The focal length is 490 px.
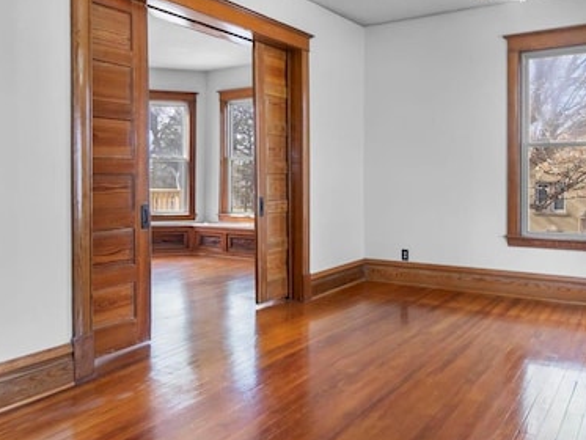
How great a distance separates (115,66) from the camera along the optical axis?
3.38 metres

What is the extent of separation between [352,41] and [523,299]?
3.35 m

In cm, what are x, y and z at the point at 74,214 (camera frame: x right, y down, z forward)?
(-124, -5, 309)

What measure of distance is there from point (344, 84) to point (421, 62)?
89cm

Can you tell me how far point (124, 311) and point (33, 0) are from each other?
1978 millimetres

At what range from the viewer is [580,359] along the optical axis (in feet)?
10.1

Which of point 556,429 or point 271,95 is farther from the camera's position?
point 271,95

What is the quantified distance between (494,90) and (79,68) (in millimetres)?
3719

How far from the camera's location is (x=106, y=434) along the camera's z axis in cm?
253

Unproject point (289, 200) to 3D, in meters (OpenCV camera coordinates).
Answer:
(-0.01, -0.21, 4.97)

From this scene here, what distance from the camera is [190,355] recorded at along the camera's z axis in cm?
353

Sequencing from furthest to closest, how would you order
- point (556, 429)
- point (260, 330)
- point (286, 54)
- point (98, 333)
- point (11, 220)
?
point (286, 54) → point (260, 330) → point (98, 333) → point (11, 220) → point (556, 429)

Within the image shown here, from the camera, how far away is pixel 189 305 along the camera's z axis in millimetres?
4899

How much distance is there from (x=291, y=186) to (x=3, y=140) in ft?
8.58

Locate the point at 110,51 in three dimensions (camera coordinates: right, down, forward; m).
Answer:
(-1.17, -1.11, 3.34)

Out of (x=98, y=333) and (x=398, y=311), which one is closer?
(x=98, y=333)

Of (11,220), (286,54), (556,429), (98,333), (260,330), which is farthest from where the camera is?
(286,54)

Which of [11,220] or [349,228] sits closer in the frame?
[11,220]

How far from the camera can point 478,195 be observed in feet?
16.1

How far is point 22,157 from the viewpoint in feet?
9.41

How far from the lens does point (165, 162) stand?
27.4 feet

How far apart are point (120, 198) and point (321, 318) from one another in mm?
1878

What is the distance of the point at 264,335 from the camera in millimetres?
3887
